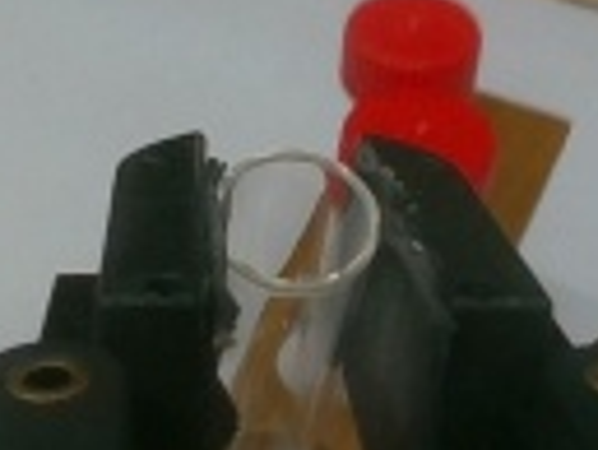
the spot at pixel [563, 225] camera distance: 31.1 cm
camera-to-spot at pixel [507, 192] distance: 19.8 cm
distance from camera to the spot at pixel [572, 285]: 29.5 cm
